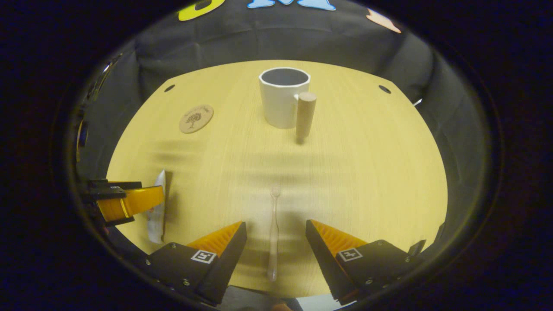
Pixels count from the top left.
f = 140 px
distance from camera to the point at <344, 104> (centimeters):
29.3
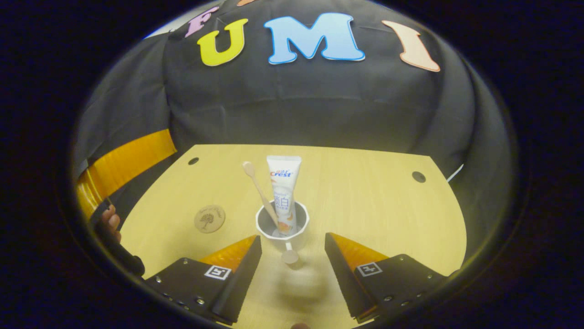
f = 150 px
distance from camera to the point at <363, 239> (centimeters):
24.2
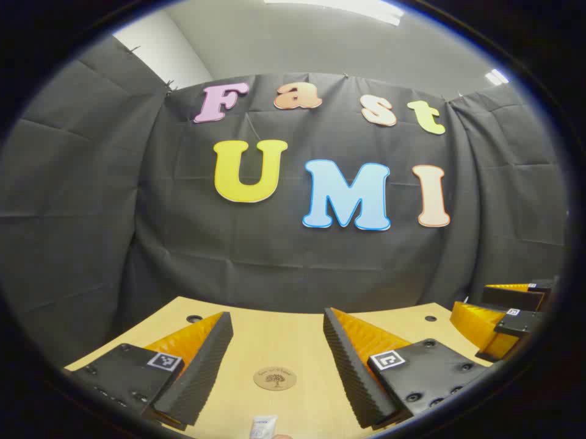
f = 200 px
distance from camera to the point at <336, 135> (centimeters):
91.2
